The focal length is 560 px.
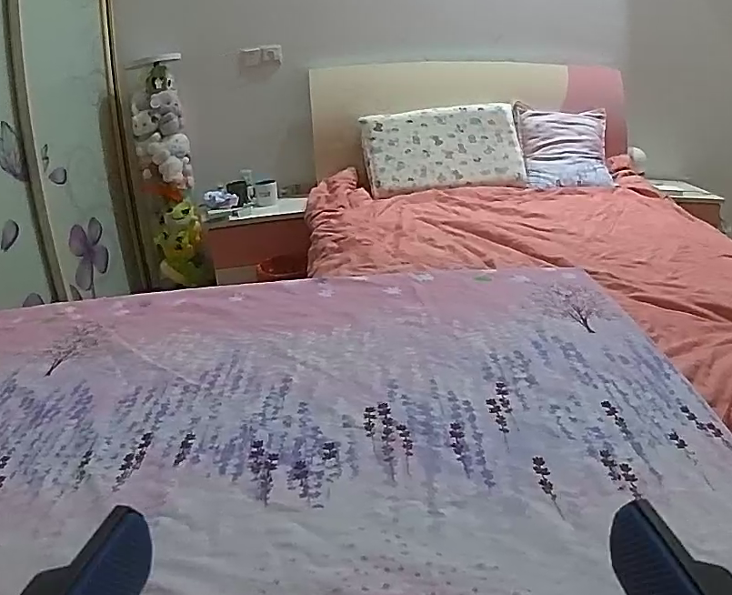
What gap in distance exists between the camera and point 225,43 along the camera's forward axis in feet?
7.409

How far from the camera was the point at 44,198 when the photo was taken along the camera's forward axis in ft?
5.268

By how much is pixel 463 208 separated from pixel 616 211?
0.587 m

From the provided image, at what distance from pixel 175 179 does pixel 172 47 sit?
0.627 m

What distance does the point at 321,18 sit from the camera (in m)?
2.260

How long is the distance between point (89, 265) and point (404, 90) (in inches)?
58.34

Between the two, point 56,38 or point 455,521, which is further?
point 56,38

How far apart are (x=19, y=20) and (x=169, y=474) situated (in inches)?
68.12

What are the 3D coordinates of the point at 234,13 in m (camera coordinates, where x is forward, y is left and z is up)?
(2.211, 0.584, 1.274)

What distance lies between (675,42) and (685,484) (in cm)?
289.7

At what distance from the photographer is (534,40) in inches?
92.83

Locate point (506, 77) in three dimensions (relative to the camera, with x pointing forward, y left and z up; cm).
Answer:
(234.3, -62.0, 100.6)

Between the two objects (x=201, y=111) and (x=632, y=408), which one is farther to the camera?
(x=201, y=111)

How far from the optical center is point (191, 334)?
0.575 meters

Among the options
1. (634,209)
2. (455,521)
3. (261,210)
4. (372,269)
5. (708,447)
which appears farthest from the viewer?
(261,210)

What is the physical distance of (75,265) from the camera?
6.037 ft

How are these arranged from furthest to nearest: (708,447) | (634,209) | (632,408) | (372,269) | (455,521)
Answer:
(634,209)
(372,269)
(632,408)
(708,447)
(455,521)

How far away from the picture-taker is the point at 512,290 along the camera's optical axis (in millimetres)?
626

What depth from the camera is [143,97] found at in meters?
2.164

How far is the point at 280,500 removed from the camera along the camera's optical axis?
33.1 centimetres

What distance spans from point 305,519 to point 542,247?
1427mm

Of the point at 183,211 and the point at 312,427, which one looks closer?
the point at 312,427

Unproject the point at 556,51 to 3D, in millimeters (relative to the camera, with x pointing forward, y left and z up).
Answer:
(2382, -891, 1196)
